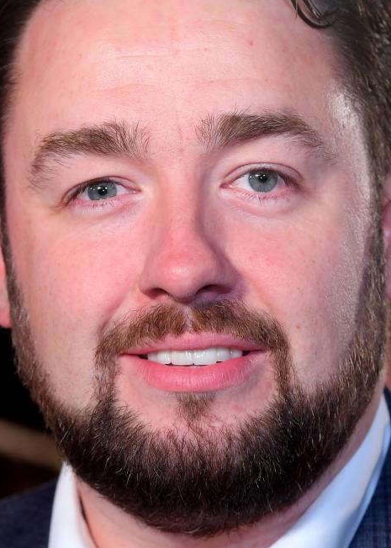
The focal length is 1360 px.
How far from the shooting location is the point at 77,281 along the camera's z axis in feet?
5.76

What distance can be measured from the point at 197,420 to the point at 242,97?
1.34 ft

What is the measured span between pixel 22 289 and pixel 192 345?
1.03 ft

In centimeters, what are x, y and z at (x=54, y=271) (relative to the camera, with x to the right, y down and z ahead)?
(-19, 0, 179)

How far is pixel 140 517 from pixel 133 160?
18.0 inches

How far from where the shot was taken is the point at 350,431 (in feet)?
5.81

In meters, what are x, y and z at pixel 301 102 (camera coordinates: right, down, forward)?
(0.14, -0.22, 1.77)

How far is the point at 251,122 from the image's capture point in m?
1.73

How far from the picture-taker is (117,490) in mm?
1742

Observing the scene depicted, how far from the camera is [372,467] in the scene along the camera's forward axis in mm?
1848

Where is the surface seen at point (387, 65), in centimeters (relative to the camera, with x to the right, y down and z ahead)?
(27, -29, 197)

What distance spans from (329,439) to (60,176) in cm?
49

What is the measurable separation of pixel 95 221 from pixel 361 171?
368 mm

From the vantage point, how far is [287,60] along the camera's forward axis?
1.77 m

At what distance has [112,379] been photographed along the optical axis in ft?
5.71

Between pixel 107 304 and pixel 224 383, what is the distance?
0.60 feet

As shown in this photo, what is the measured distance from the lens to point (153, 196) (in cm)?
174

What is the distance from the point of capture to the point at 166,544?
1793 mm
